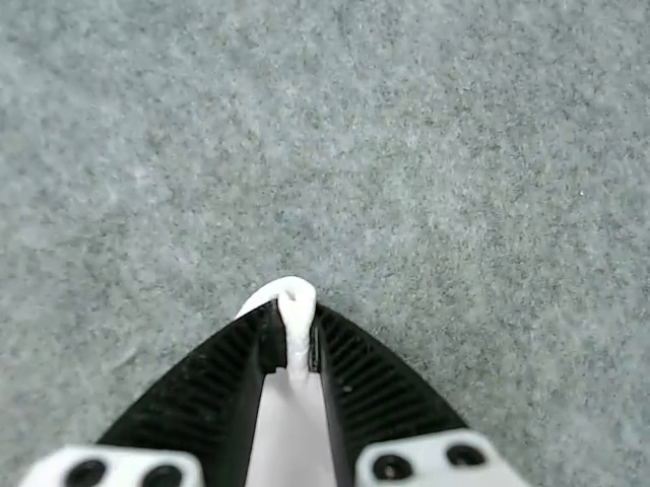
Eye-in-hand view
Compute the depth of pixel 35,286 in camera coordinates. Don't use digits.
Answer:
thirteen centimetres
Range to pixel 22,75? Don't use digits.
Answer:
fourteen centimetres
distance camera pixel 573,113
Don't use digits.
Answer:
eighteen centimetres
Is pixel 589,277 more than 8 centimetres from where the picture was taken? (yes/no)
Answer:
yes
What's the z-distance of pixel 224,78 from the camera? Don't use digits.
Answer:
fifteen centimetres
Can you tell how far pixel 462,316 is from the camera? Don't use digits.
Answer:
sixteen centimetres
I want to know how far pixel 429,38 is from the camera. Don't use digits.
Answer:
seventeen centimetres
